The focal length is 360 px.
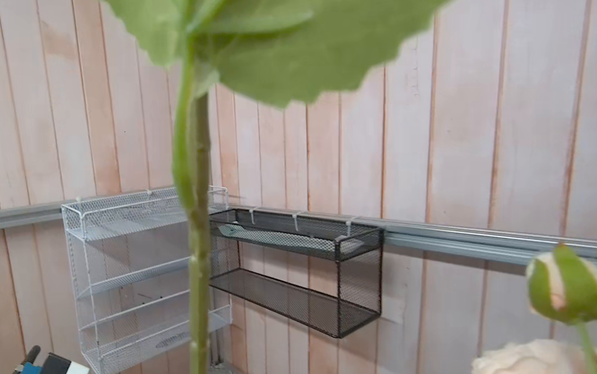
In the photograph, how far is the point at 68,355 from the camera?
2.078 feet

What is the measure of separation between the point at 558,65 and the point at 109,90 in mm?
703

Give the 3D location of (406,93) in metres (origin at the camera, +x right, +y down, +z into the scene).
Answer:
(0.143, -0.122, 0.607)

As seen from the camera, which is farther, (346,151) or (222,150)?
(222,150)

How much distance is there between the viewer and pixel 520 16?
52.8 centimetres

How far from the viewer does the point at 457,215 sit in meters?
0.575

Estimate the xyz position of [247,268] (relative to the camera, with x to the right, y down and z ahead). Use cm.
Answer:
(-12.6, 18.1, 84.3)

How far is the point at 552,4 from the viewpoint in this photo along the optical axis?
1.676 feet

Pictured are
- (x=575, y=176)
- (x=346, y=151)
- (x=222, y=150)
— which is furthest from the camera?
(x=222, y=150)

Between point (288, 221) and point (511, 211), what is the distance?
29.7 centimetres

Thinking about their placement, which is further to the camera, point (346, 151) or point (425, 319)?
point (346, 151)

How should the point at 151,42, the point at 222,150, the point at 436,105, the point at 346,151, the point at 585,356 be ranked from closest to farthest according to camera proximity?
the point at 151,42 < the point at 585,356 < the point at 436,105 < the point at 346,151 < the point at 222,150

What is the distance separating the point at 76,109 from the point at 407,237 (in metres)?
0.636

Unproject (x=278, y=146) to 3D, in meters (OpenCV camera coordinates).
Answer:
(-0.049, -0.075, 0.761)

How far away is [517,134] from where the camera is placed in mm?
534

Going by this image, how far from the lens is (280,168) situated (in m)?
0.763

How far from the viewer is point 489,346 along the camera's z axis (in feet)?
1.838

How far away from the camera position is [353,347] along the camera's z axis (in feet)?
2.248

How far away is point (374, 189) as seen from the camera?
2.122 feet

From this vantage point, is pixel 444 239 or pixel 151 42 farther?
pixel 444 239

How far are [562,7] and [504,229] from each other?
0.764 ft

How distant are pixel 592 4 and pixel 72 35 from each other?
756 millimetres

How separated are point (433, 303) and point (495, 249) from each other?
13.6cm
